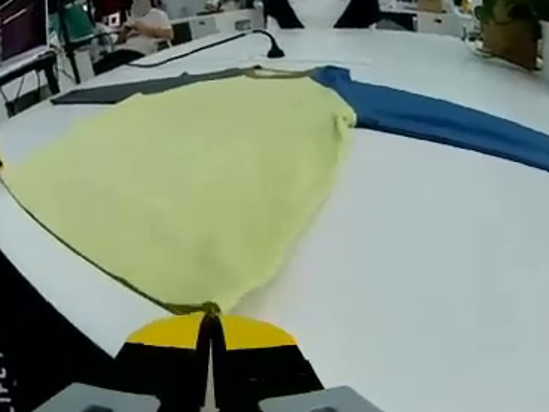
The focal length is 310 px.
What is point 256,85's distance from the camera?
434mm

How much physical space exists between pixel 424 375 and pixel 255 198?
153 millimetres

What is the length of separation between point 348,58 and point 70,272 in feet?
1.897

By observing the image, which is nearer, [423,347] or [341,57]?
[423,347]

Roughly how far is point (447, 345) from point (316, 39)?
84.8cm

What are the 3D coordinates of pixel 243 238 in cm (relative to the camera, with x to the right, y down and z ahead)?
(-1.8, 1.9, 18.2)

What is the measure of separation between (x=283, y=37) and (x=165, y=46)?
2.102m

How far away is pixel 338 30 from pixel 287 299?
1066mm

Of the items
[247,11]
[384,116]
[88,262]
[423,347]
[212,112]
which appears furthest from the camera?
[247,11]

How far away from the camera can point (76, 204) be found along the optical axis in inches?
8.72

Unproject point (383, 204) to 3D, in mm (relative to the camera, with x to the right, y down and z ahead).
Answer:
(73, 0, 202)

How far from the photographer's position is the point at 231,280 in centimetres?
15.6

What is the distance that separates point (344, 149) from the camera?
262mm

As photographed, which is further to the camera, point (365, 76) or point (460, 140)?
point (365, 76)

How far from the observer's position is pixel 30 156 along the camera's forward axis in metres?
0.316

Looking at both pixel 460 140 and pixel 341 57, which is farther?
pixel 341 57

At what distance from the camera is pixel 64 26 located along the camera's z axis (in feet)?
4.659

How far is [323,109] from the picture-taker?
0.332m

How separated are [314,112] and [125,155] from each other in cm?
20.4

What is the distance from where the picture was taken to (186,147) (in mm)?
285

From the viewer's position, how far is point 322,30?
983 millimetres

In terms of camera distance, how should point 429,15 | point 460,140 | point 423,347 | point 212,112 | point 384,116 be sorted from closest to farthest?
1. point 423,347
2. point 460,140
3. point 384,116
4. point 212,112
5. point 429,15

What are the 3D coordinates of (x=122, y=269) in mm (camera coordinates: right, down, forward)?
(-87, 40, 166)
